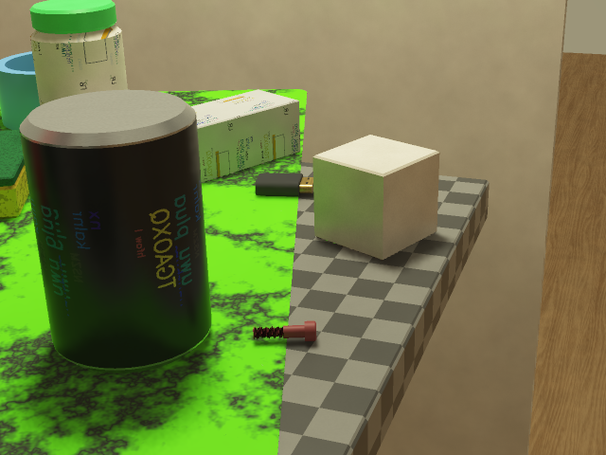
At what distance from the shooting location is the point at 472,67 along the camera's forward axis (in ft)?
3.117

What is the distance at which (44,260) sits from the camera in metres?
0.392

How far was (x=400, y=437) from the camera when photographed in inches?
45.80

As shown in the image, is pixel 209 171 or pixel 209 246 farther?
pixel 209 171

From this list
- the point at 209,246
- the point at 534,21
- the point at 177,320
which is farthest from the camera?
the point at 534,21

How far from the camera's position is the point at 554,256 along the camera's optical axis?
8.284 ft

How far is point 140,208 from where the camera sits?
0.371m

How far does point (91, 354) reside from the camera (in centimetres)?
39.6

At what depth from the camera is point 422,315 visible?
1.478 ft

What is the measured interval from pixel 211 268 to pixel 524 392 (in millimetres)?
679

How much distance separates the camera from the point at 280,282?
480 mm

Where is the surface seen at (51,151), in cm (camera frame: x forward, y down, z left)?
(36.1, -3.0, 9.9)

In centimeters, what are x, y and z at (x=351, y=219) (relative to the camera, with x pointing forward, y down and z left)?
(50.6, -0.4, -2.7)

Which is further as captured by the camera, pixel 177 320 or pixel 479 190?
pixel 479 190

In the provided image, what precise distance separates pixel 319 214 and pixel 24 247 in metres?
0.172

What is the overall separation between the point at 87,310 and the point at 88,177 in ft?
0.199

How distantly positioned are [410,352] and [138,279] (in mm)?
135

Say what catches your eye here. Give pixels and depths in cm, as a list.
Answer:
- can [119,227]: 37.1 cm
- plug [283,185]: 58.7 cm
